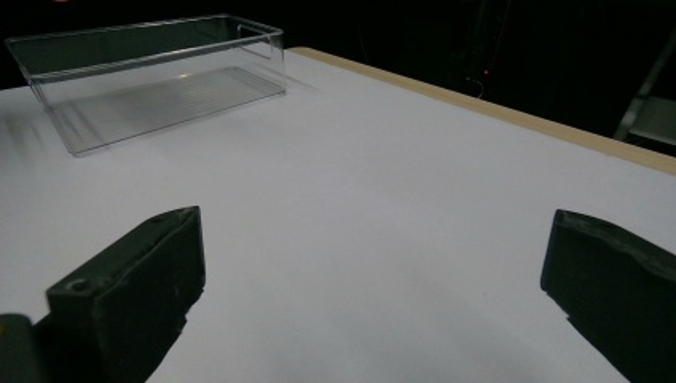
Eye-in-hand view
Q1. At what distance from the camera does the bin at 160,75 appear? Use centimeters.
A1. approx. 34.7 centimeters

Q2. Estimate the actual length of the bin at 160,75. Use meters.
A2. approx. 0.251 meters

